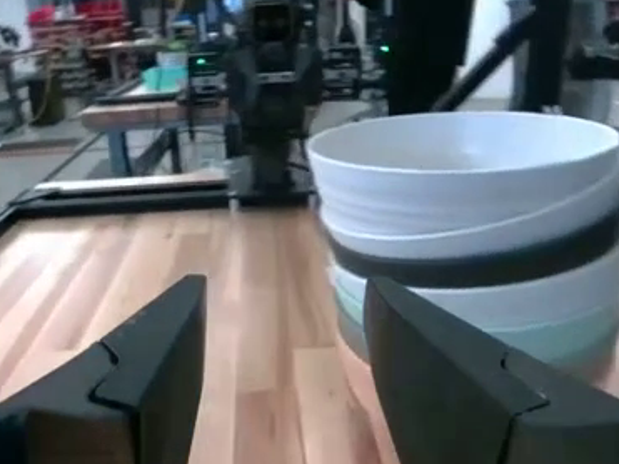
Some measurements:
the point at x=216, y=296 distance to camera: 521 mm
depth reading for the point at x=544, y=403: 65 mm
estimated depth of the table located at x=282, y=297: 518 mm
